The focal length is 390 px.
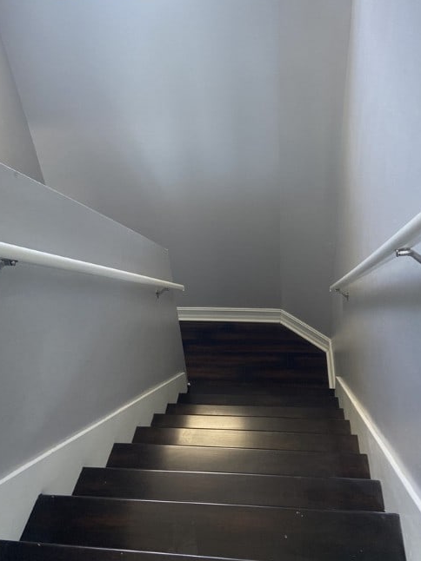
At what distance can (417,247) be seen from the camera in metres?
1.01

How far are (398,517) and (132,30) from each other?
3476 mm

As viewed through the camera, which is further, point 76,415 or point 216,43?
point 216,43

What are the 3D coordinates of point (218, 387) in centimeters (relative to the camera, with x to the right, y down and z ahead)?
(8, 101, 369)

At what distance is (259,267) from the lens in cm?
446

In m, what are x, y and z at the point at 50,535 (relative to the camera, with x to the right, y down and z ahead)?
(-0.48, 0.76, 1.20)

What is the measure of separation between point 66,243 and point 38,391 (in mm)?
513

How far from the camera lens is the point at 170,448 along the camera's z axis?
1.77 meters

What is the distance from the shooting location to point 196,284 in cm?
476

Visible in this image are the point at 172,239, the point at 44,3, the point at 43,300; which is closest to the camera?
the point at 43,300

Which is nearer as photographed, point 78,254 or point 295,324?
point 78,254

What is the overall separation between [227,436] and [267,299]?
2.81 m

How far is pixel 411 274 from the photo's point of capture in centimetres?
112

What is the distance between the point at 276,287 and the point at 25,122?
3.08 m

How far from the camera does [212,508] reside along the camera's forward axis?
3.99ft

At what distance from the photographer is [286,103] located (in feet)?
10.0

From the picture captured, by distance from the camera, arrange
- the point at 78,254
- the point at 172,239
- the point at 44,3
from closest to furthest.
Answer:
the point at 78,254, the point at 44,3, the point at 172,239

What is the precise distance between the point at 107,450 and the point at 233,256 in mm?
2964

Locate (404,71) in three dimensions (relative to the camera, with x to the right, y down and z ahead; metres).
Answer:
(0.62, -0.67, 1.20)

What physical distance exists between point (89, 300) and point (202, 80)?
7.99ft

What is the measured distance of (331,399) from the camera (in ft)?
9.49

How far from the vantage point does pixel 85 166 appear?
12.8ft

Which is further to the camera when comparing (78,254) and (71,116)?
(71,116)
